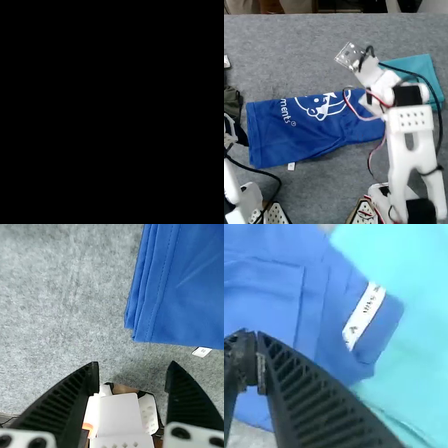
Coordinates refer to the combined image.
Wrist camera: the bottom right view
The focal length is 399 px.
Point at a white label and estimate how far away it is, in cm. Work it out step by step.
Pixel: (364, 315)
Endpoints: (346, 345), (379, 285)
Apparent size = sqrt((379 - 346)^2 + (345 - 285)^2) = 68 px
Actual size: about 4.0 cm
Depth = focal length * actual size / apparent size = 399 * 4.0 / 68 = 23.5 cm
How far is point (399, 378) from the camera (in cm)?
27.2
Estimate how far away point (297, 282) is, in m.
0.232
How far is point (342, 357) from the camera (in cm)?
23.5
